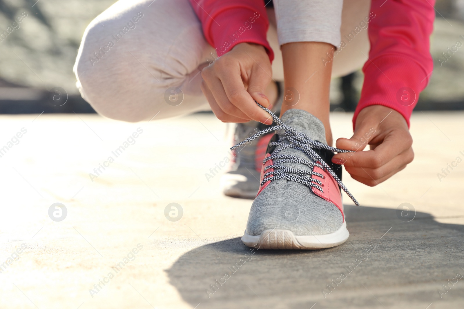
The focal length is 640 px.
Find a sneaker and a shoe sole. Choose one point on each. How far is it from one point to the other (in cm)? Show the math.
Sneaker: pixel (298, 189), depth: about 60.4 cm
Shoe sole: pixel (295, 241), depth: about 56.0 cm
Offset in the image plane: about 4.4 cm
Depth offset = 60.4 - 56.0 = 4.4 cm
Distance = sqrt(offset in the image plane^2 + depth offset^2) = sqrt(4.4^2 + 4.4^2) = 6.2 cm
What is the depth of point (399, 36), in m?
0.72
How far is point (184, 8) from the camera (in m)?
0.82
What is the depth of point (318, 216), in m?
0.58
